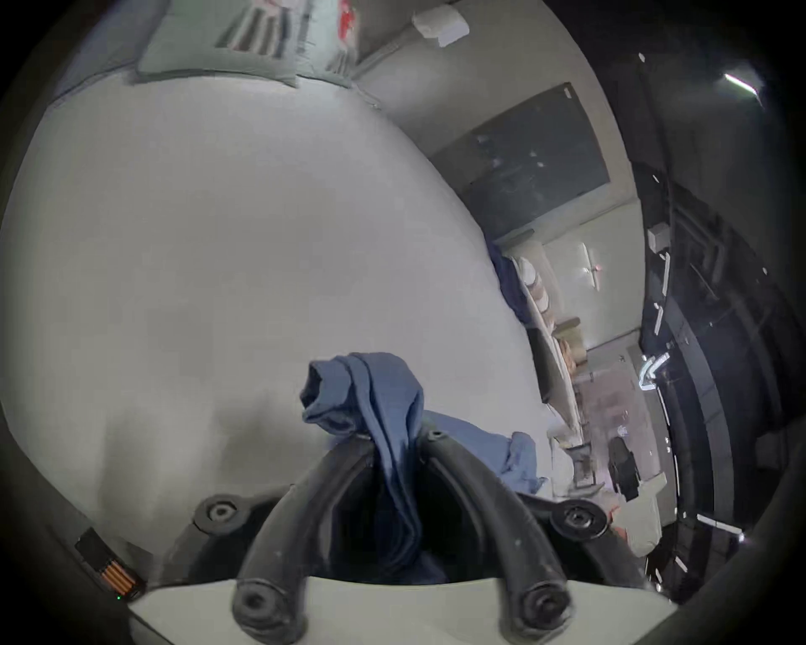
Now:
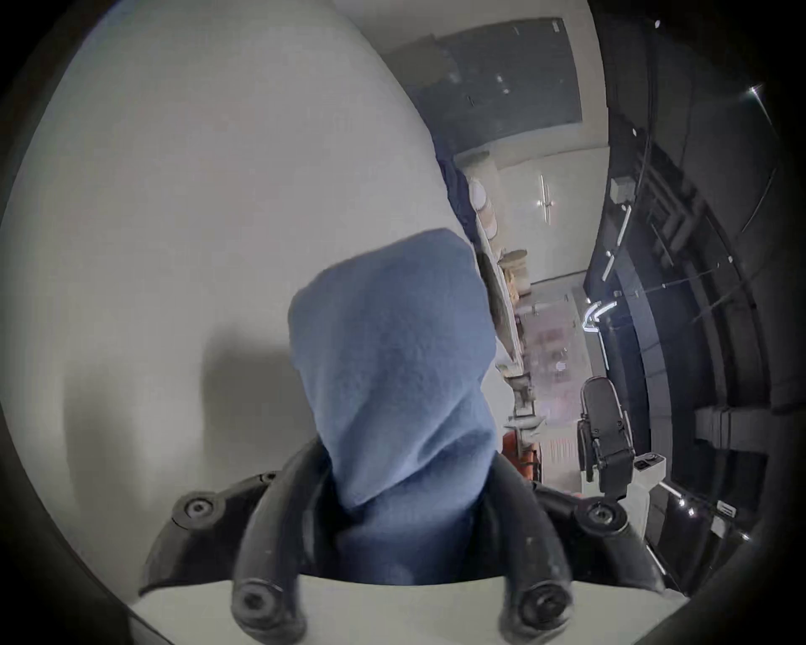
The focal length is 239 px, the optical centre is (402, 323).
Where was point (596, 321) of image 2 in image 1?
[652, 378]
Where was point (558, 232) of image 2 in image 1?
[607, 294]
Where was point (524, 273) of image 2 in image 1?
[579, 341]
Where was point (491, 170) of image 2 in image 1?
[537, 247]
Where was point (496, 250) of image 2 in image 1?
[549, 322]
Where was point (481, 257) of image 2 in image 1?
[533, 332]
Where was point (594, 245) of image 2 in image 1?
[643, 301]
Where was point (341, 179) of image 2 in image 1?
[429, 300]
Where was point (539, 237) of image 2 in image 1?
[589, 303]
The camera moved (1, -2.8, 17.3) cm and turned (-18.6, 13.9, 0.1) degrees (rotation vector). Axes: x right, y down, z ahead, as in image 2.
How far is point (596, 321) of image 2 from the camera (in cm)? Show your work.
In image 1: (652, 378)
Lens distortion: too large to triangulate
Estimated depth: about 329.6 cm
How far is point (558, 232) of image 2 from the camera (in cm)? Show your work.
In image 1: (607, 294)
Lens distortion: too large to triangulate
Estimated depth: about 367.5 cm
